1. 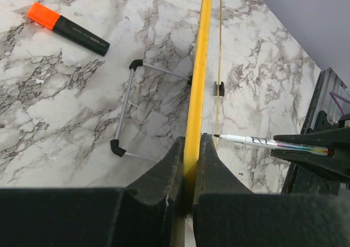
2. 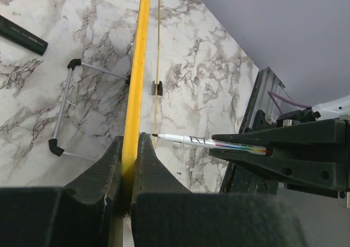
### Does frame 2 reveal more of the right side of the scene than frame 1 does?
yes

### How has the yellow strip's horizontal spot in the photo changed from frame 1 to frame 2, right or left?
left

